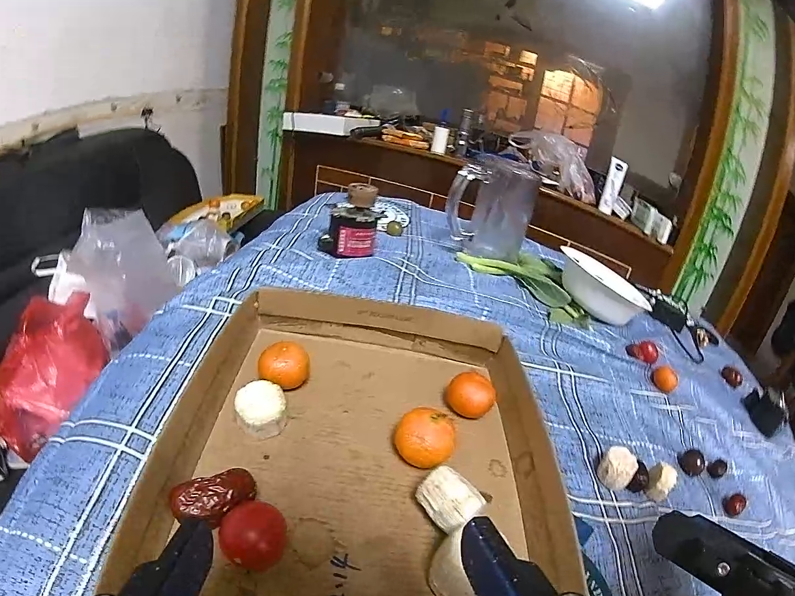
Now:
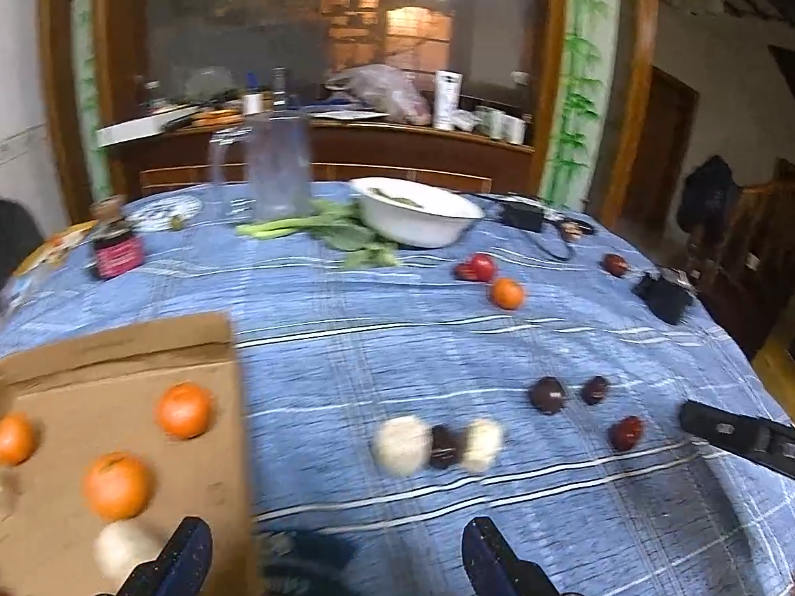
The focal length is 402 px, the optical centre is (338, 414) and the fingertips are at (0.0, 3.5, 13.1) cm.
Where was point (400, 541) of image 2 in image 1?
[614, 533]
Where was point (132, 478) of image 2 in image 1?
[451, 434]
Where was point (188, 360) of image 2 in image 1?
[453, 354]
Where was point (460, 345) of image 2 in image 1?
[638, 408]
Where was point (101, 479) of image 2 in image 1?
[428, 426]
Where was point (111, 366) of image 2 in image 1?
[379, 335]
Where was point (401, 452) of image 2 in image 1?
[621, 471]
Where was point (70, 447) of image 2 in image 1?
[343, 391]
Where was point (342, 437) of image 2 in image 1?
[573, 451]
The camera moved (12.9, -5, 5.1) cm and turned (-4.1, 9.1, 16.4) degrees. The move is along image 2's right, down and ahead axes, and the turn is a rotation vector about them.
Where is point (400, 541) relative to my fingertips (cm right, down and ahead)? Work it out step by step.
Same point in image 1: (614, 533)
Lens distortion: too large to triangulate
Estimated depth ≈ 19.2 cm
Right of the camera ≈ 3.1 cm
Down from the camera ≈ 6.3 cm
From the fingertips = (right, down, depth) - fingertips = (3.1, 6.3, 19.2) - (0.0, 3.5, 13.1) = (3.1, 2.8, 6.1) cm
Would closing now pinch that exact spot? no
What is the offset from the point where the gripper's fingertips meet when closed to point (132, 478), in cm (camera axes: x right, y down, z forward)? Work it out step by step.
Same point in image 1: (451, 434)
Lens distortion: too large to triangulate
Estimated depth ≈ 17.9 cm
Right of the camera ≈ -10.2 cm
Down from the camera ≈ 3.2 cm
From the fingertips = (right, down, depth) - fingertips = (-10.2, 3.2, 17.9) - (0.0, 3.5, 13.1) = (-10.2, -0.3, 4.8) cm
Would closing now pinch that exact spot? no
